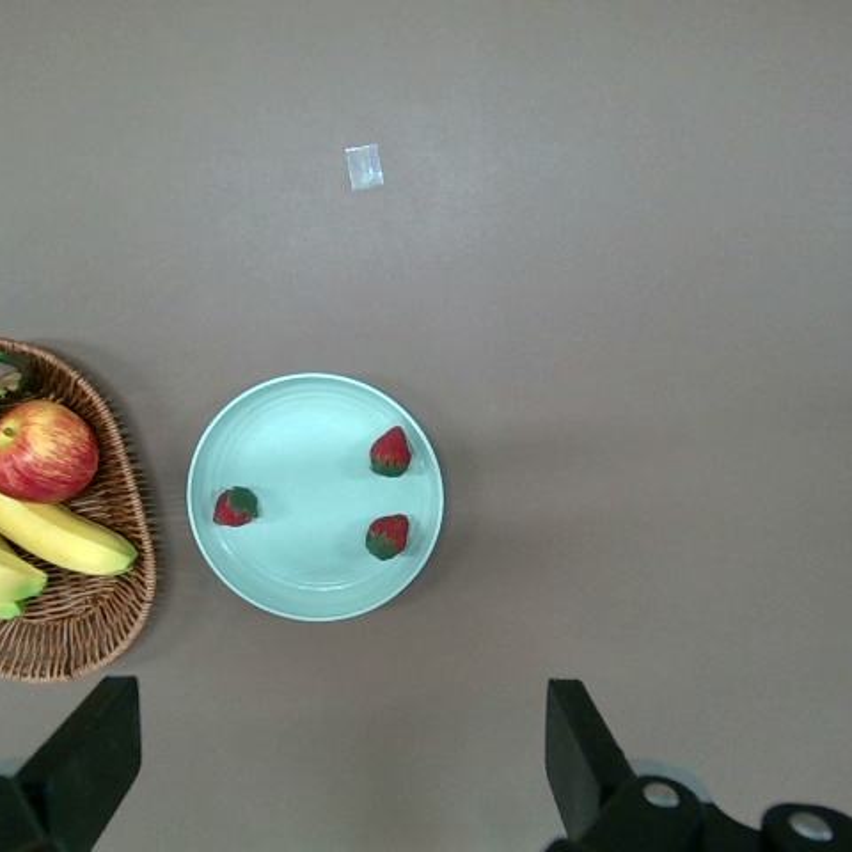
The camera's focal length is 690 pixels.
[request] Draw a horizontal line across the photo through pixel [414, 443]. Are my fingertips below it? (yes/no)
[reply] Yes
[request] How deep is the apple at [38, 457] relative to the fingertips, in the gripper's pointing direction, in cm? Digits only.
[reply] 31.2
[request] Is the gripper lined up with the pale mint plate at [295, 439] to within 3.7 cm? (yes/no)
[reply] No
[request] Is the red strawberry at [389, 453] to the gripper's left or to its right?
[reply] right
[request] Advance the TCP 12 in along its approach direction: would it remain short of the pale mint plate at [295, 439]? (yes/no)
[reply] Yes
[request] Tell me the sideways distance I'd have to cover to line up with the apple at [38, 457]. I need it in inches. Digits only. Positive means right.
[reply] -9.2
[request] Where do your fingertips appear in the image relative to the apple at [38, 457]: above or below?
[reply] Below
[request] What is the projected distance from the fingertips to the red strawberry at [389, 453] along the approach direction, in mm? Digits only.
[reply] 354
